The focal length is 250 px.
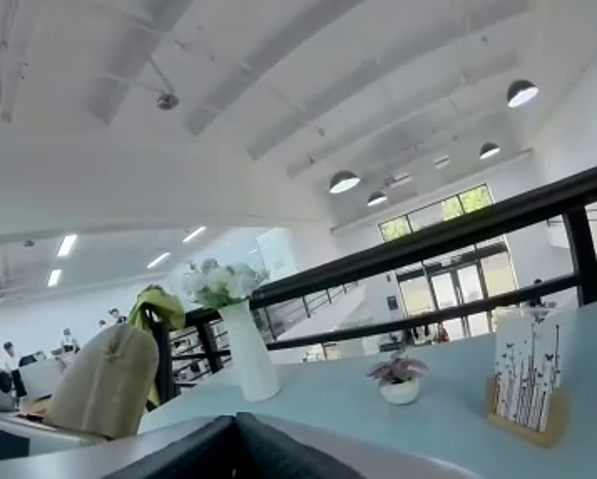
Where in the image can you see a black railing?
[574,208]

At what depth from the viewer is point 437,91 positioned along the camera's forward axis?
4548 mm

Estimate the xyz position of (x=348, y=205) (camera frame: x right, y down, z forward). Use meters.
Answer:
(1.360, -0.935, 7.079)

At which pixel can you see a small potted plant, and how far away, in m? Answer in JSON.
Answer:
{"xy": [395, 384], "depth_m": 0.358}

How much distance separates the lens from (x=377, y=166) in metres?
6.375

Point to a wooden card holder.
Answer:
[524,387]

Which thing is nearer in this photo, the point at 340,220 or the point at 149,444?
the point at 149,444

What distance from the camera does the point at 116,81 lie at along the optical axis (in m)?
2.163

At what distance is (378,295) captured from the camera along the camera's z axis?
7078mm

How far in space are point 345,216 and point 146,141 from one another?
5.291 metres

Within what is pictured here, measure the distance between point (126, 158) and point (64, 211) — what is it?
1140mm

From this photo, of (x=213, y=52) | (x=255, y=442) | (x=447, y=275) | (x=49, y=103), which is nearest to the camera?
(x=255, y=442)

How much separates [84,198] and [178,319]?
2.375 m

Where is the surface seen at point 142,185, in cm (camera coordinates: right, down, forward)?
(-199.6, -79.4, 295.5)

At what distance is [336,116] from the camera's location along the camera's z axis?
4689 millimetres

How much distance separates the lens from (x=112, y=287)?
456.8 cm

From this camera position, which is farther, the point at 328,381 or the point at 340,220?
the point at 340,220

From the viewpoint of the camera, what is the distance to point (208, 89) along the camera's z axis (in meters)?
3.111

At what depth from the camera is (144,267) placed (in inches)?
197.91

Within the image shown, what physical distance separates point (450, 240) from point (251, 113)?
159.68 inches
